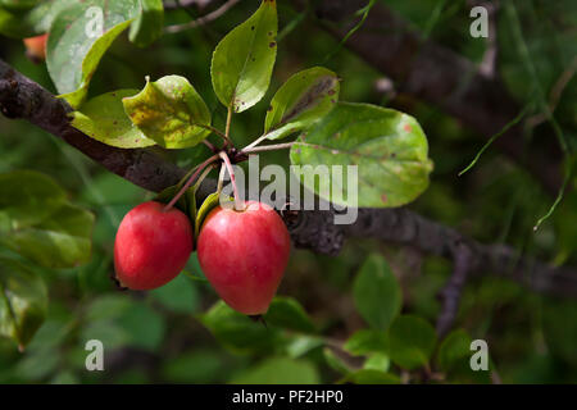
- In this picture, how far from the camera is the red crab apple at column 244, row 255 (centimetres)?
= 25.3
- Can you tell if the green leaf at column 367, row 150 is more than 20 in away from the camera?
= no
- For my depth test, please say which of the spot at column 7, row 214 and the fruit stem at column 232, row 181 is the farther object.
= spot at column 7, row 214
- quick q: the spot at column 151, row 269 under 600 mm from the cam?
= yes
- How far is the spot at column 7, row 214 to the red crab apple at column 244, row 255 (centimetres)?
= 9.7
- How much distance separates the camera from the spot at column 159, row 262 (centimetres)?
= 26.1
